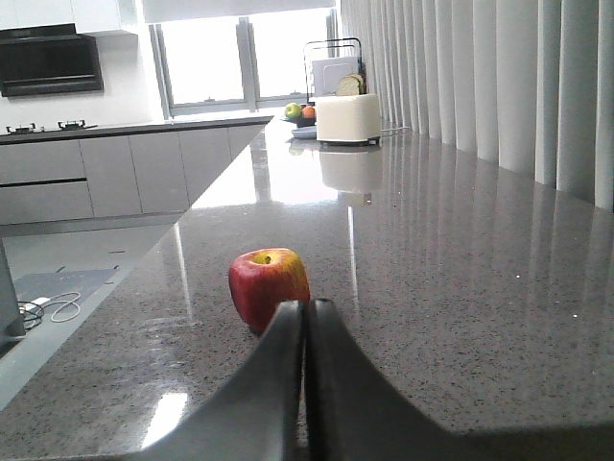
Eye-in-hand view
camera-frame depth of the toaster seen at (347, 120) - 1636 mm.
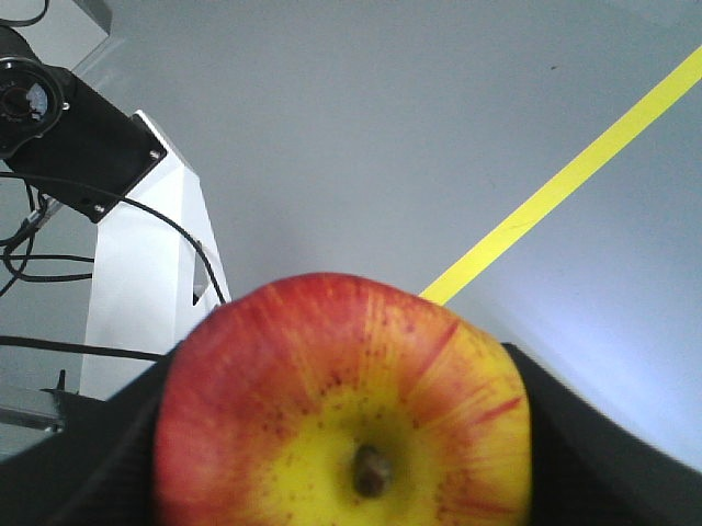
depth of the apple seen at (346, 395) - 86 mm.
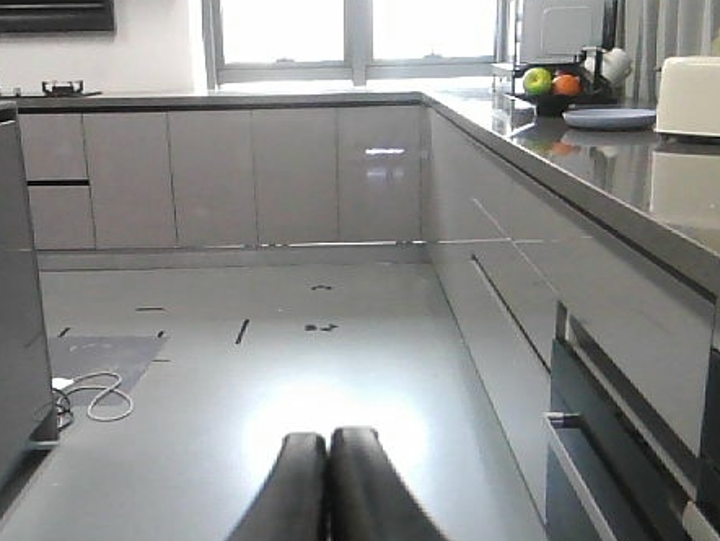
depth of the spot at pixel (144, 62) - 4356 mm.
